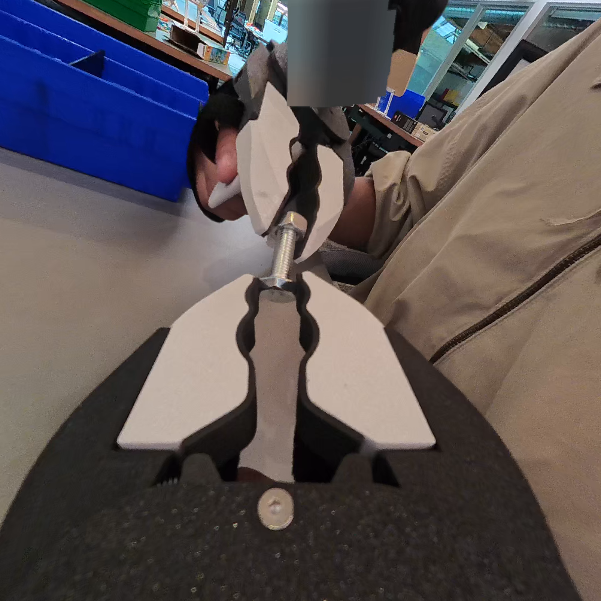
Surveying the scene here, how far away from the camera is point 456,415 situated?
0.233ft

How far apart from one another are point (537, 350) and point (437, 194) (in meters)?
0.23

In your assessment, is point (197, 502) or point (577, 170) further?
point (577, 170)

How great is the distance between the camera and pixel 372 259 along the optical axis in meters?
0.54

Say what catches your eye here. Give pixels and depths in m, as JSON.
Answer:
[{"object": "blue bin", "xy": [49, 102], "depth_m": 0.264}, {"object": "beige zip-front jacket", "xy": [504, 250], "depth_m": 0.273}, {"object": "grey tabletop", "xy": [38, 289], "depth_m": 0.201}]

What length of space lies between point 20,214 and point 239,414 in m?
0.30

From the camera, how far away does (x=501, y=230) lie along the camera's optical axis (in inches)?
10.97

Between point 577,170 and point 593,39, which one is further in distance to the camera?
point 593,39

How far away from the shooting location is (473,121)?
35.4 cm

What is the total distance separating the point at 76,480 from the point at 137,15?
1.78 meters

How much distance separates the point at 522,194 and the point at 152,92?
0.49 meters

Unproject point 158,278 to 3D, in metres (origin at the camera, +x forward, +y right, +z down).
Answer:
(0.260, -0.128, -0.020)

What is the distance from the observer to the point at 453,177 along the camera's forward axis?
375 millimetres

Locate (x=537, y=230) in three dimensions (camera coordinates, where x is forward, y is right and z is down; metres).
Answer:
(0.260, 0.192, -0.057)

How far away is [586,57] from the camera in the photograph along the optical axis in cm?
27.6

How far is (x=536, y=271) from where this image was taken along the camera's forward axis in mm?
258

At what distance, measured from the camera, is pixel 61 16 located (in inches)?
14.16

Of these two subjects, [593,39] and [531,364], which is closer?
[531,364]
